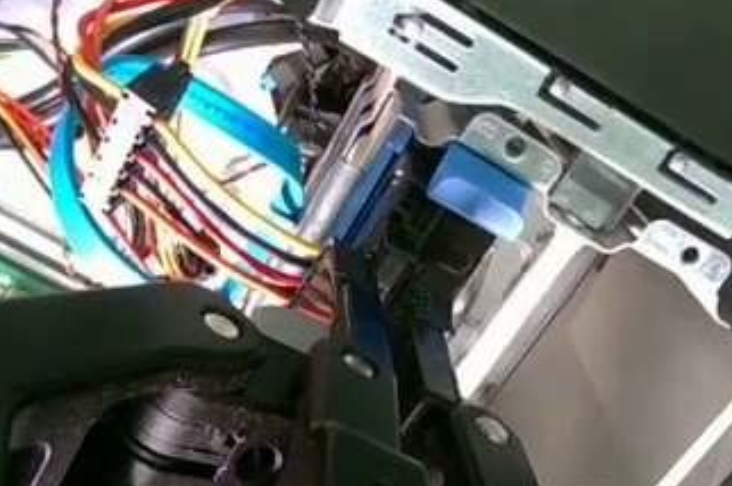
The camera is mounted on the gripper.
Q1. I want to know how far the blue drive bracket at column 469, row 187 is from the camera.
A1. 0.15 m

